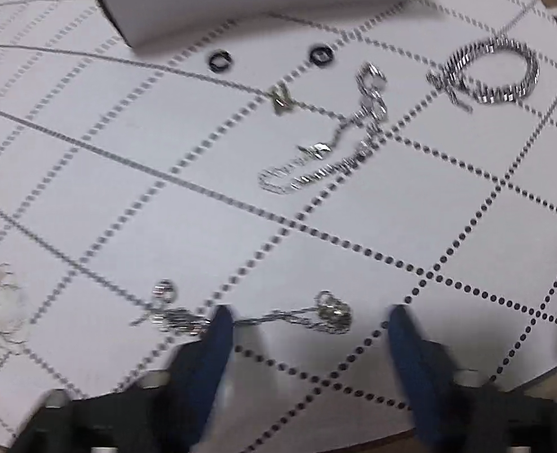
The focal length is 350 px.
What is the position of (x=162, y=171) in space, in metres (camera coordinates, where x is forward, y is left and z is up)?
(0.155, 0.055, 0.025)

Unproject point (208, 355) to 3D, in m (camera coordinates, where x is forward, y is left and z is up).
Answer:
(0.090, 0.020, -0.035)

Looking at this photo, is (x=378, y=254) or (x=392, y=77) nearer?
(x=378, y=254)

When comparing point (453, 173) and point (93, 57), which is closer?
point (453, 173)

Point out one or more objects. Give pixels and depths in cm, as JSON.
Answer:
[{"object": "table", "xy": [419, 205], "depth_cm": 14.3}]

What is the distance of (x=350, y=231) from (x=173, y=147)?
0.091 meters

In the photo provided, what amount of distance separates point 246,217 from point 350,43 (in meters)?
0.111

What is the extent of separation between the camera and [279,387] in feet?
0.422

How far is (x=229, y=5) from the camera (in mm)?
166

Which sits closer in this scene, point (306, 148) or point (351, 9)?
point (306, 148)

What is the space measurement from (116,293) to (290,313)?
79 mm

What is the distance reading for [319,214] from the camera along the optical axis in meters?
0.145

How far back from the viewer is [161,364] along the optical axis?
13.4cm

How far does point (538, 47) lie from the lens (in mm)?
164

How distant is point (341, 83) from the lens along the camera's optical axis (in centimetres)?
16.1

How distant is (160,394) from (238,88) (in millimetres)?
142

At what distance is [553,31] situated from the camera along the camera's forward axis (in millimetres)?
168

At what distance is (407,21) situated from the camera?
0.561 feet
